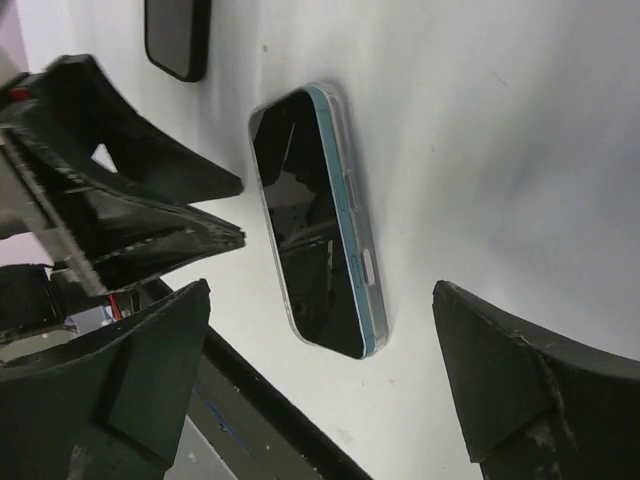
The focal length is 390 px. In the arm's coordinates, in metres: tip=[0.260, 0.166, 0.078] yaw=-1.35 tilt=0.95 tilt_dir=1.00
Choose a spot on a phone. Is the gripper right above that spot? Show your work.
Phone: pixel (303, 149)
Spot straight below the gripper: (413, 250)
Error right in the picture ≈ -0.056 m
Error up in the picture ≈ 0.048 m
Picture right, in the arm's axes = (cos(yaw), sin(yaw)) = (cos(-1.35), sin(-1.35)) = (0.219, -0.976)
Picture up, in the arm's axes = (-sin(yaw), cos(yaw)) = (0.976, 0.219)
Move = error right · picture right + error up · picture up = -0.056 · (0.219, -0.976) + 0.048 · (0.976, 0.219) = (0.035, 0.065) m
New position = tip + move = (0.260, 0.166) + (0.035, 0.065) = (0.295, 0.231) m
Distance to move = √(0.035² + 0.065²) = 0.074 m
Lined up (within 0.02 m)? 0.074 ≥ 0.02, so no
